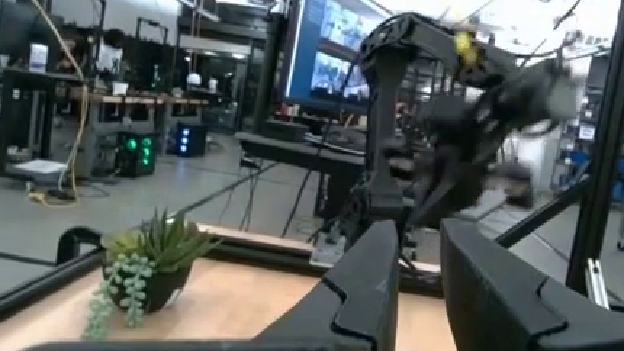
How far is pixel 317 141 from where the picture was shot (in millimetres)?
1444

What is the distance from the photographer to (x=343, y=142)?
4.680 feet

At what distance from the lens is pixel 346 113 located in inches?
62.92

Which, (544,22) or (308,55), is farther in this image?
(544,22)

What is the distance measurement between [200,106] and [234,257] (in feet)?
16.960

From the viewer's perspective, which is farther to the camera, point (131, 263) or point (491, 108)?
point (131, 263)

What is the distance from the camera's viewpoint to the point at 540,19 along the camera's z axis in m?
4.513

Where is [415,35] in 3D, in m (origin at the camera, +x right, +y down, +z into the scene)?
(0.152, -0.205, 0.666)

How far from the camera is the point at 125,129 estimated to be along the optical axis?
16.422 ft

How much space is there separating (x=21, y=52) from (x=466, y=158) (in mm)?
4280

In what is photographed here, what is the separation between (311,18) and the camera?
4.449ft

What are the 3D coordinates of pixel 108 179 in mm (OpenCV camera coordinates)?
(-1973, 28, 4882)

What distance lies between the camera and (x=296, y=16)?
51.90 inches

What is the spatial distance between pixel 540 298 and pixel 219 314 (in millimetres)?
584

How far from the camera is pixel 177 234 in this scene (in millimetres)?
580

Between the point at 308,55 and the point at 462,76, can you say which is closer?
the point at 462,76

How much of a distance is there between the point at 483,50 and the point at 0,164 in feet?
15.068

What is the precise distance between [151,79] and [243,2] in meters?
1.355

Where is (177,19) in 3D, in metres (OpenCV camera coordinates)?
(-1.504, -1.775, 5.471)

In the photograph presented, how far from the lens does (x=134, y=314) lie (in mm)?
549

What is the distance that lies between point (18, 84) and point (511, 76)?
4.412m

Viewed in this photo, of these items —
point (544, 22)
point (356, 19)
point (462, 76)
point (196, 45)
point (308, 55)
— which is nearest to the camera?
point (462, 76)

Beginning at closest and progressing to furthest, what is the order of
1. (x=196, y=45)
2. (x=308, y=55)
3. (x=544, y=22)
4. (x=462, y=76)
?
(x=462, y=76) → (x=308, y=55) → (x=544, y=22) → (x=196, y=45)
